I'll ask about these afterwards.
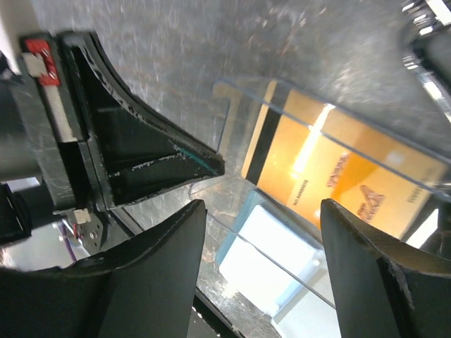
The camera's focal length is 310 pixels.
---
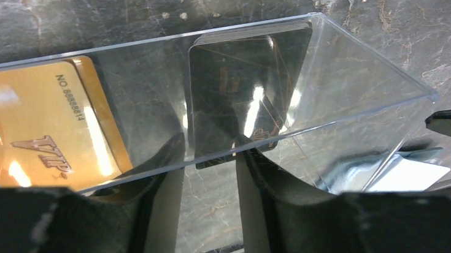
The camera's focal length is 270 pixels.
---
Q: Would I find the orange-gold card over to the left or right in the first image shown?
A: right
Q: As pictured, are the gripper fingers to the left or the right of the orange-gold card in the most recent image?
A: right
